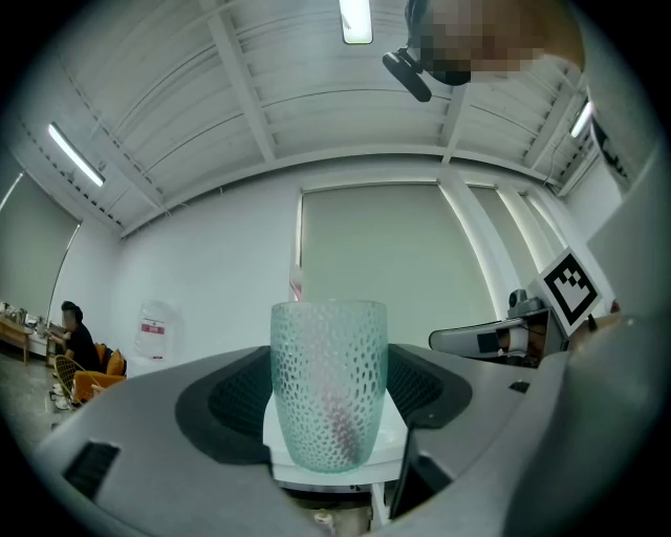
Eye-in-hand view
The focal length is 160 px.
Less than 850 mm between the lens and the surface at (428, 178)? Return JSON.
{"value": false}
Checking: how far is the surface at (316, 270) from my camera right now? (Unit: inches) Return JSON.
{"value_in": 47.0}
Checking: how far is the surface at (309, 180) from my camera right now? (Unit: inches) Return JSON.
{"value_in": 58.3}
